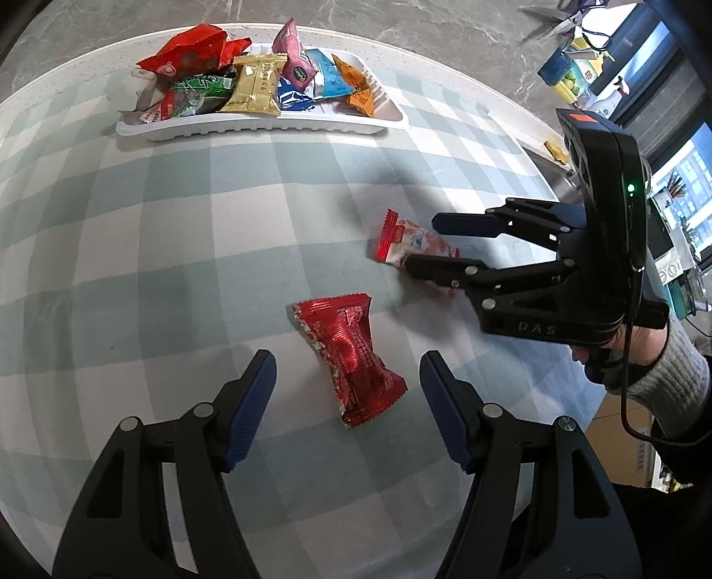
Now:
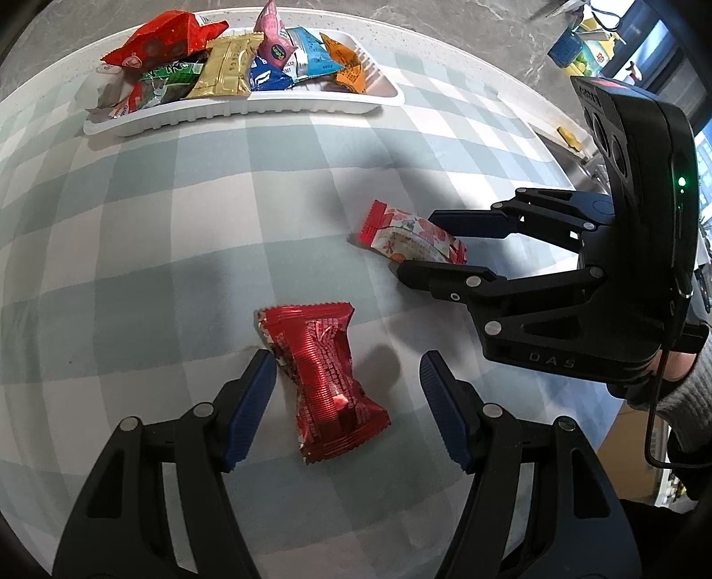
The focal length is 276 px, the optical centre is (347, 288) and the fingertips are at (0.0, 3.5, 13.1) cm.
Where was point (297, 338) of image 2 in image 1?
[330, 324]
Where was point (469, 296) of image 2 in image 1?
[467, 282]
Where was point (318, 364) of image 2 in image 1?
[351, 344]
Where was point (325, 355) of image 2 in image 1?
[355, 337]
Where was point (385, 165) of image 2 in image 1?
[392, 182]
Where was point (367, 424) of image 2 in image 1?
[391, 392]
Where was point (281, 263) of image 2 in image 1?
[313, 262]
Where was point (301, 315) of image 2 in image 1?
[330, 306]
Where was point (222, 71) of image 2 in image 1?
[254, 89]
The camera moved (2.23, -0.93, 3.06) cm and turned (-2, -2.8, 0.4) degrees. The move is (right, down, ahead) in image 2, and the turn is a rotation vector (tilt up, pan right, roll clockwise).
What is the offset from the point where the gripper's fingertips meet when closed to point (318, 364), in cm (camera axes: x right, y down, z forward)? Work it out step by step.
Same point in image 1: (351, 344)
Lens distortion: small
With the camera's turn undone = (351, 344) rotated by (2, 2.8, -0.4) degrees = (365, 334)
Shift in x = 365 - 318 = 47 px
Pixels from centre = 365 - 347 = 18 px
Depth = (focal length * move right - pixels from centre * move ahead) / shift = (276 * 2.23 - 18 * 3.06) / 47 = (615.48 - 55.08) / 47 = 560.4 / 47 = 11.9 cm
Right of the camera = (x - centre x) * depth / focal length = (318 - 347) * 11.9 / 276 = -1.3 cm
Down from the camera = (y - centre y) * depth / focal length = (364 - 288) * 11.9 / 276 = 3.3 cm
From the fingertips = (right, down, depth) - fingertips = (-1.3, 3.3, 11.9) - (0.0, 3.5, 13.1) = (-1.3, -0.2, -1.2) cm
Between the fingers? yes
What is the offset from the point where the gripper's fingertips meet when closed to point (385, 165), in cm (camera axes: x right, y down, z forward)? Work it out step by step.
Same point in image 1: (392, 182)
Lens distortion: small
With the camera's turn undone = (392, 182) rotated by (2, 2.8, -0.4) degrees = (406, 169)
Shift in x = 406 - 385 = 21 px
Pixels from centre = 406 - 347 = 59 px
Depth = (focal length * move right - pixels from centre * move ahead) / shift = (276 * 2.23 - 59 * 3.06) / 21 = (615.48 - 180.54) / 21 = 434.94 / 21 = 20.7 cm
Right of the camera: about 3.1 cm
Down from the camera: about -10.0 cm
From the fingertips = (right, down, depth) - fingertips = (3.1, -10.0, 20.7) - (0.0, 3.5, 13.1) = (3.1, -13.5, 7.6) cm
Between the fingers? no
